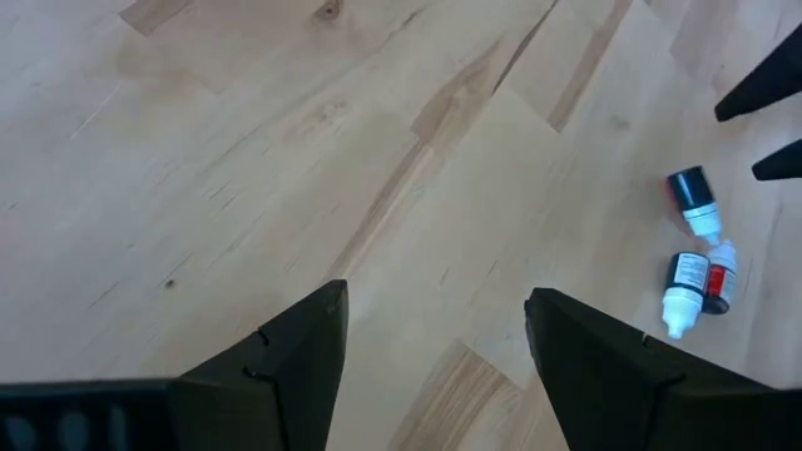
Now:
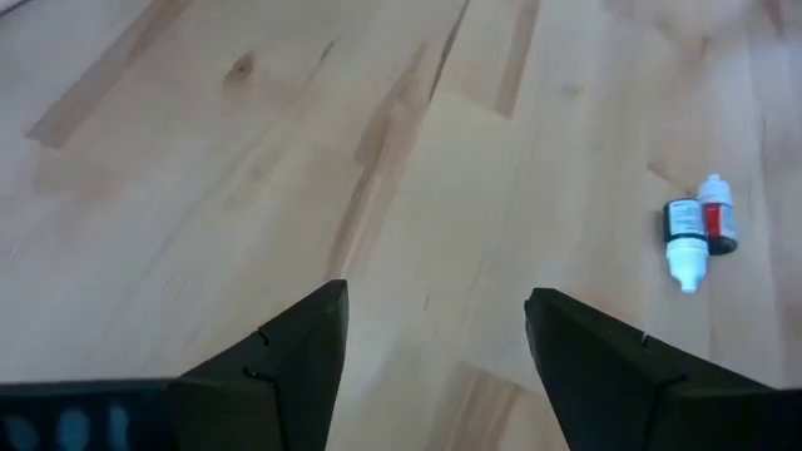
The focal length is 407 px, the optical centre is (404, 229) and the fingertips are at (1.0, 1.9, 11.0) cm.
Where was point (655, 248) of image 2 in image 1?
[654, 291]
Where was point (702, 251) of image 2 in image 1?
[696, 304]
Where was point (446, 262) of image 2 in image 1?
[468, 249]
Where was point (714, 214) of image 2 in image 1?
[718, 276]
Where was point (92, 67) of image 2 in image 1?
out of view
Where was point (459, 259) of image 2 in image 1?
[479, 250]
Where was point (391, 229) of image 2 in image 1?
[427, 205]
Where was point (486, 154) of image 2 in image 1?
[530, 161]
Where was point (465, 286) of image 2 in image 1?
[479, 274]
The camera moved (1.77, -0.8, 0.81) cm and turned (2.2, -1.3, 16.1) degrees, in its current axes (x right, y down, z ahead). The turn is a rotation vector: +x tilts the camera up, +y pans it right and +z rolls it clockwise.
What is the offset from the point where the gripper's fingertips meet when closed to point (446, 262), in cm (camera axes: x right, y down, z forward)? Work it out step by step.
Match in image 1: (468, 249)
Lens distortion: small
Without the rotation = (468, 249) rotated by (-2.2, 1.3, -16.1) degrees = (483, 245)
Parallax in x = 483 - 446 = 37 px
Pixels from centre = 483 - 404 = 79 px
Depth = (focal length * move right - pixels from centre * move ahead) / parallax = (407 * 1.77 - 79 * 0.81) / 37 = (720.39 - 63.99) / 37 = 656.4 / 37 = 17.7 cm
Right of the camera = (x - centre x) * depth / focal length = (446 - 404) * 17.7 / 407 = 1.8 cm
Down from the camera = (y - centre y) * depth / focal length = (262 - 229) * 17.7 / 407 = 1.4 cm
From the fingertips = (right, down, depth) - fingertips = (1.8, 1.4, 17.7) - (1.0, 1.9, 11.0) = (0.8, -0.5, 6.7) cm
Is that point where the fingertips would close? no
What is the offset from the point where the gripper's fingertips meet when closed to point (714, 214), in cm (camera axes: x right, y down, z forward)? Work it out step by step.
Match in image 1: (718, 276)
Lens distortion: small
Without the rotation = (718, 276) rotated by (-2.2, 1.3, -16.1) degrees = (736, 201)
Parallax in x = 736 - 714 = 22 px
Pixels from centre = 736 - 404 = 332 px
Depth = (focal length * move right - pixels from centre * move ahead) / parallax = (407 * 1.77 - 332 * 0.81) / 22 = (720.39 - 268.92) / 22 = 451.47 / 22 = 20.5 cm
Right of the camera: about 15.9 cm
Down from the camera: about -0.8 cm
From the fingertips = (right, down, depth) - fingertips = (15.9, -0.8, 20.5) - (1.0, 1.9, 11.0) = (14.9, -2.7, 9.5) cm
Is that point where the fingertips would close? no
